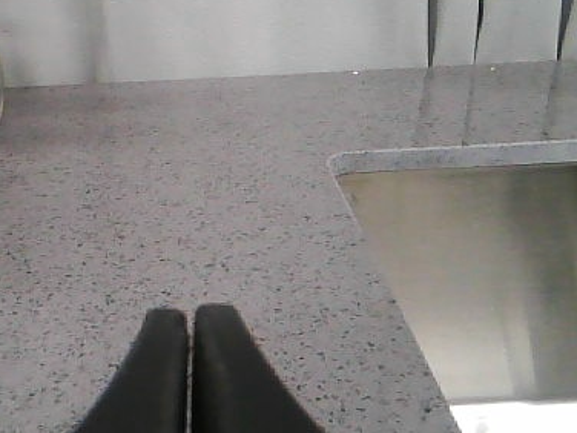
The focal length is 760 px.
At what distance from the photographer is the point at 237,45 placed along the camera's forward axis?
640mm

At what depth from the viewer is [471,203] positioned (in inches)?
19.66

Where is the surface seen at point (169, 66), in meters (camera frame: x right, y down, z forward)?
(-0.103, -0.129, 0.640)

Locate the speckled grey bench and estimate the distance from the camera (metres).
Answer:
(102,217), 0.415 metres

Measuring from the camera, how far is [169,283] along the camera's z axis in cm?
35.5

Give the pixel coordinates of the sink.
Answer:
(517, 278)

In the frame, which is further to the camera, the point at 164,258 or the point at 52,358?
the point at 164,258

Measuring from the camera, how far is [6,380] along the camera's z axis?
11.37 inches

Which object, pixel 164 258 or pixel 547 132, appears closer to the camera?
pixel 164 258

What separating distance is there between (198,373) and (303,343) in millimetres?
224

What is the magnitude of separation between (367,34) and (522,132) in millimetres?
175

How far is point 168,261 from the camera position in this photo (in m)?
0.37

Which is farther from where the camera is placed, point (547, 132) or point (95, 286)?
point (547, 132)

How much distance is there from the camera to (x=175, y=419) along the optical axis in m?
0.08

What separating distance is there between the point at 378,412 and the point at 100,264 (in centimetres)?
15.6

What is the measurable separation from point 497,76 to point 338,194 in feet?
0.87

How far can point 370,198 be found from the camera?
47.5 cm

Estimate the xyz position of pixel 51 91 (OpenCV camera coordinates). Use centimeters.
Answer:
(-20.1, -10.6, 61.7)

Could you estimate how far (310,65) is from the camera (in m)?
0.66
